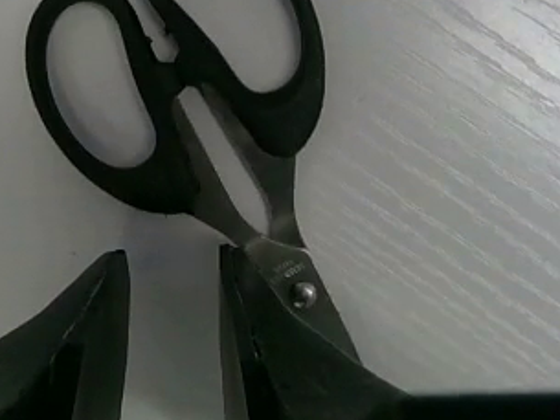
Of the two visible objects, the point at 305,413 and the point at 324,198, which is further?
the point at 324,198

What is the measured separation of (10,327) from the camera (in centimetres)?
15.8

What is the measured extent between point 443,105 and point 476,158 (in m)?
0.013

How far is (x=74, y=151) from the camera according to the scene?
15.0 cm

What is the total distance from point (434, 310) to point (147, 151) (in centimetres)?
6.8

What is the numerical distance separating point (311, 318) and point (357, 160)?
0.034 m

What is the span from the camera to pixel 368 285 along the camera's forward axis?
0.154 metres

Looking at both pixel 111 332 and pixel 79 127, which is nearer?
pixel 111 332

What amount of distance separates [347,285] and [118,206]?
0.051 metres

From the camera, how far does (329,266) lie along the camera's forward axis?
0.154 metres

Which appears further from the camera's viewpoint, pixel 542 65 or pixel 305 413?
pixel 542 65

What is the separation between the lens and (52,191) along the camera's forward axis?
0.154 m

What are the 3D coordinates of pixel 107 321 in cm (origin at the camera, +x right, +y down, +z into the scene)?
(-2.8, 1.8, 11.8)

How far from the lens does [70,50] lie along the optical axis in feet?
0.488

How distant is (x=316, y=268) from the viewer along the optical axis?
15.4cm

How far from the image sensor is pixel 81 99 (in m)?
0.150

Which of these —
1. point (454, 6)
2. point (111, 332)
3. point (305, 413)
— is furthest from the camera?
point (454, 6)

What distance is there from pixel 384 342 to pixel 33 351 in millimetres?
85

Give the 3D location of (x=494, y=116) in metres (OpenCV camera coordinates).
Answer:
(0.042, -0.019, 0.148)

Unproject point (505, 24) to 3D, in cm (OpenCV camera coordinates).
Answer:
(4.4, -3.7, 14.6)

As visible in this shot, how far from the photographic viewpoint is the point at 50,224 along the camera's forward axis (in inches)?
6.09

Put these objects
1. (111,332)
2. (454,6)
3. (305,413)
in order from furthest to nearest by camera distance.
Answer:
(454,6)
(111,332)
(305,413)

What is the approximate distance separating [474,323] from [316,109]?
0.055 m
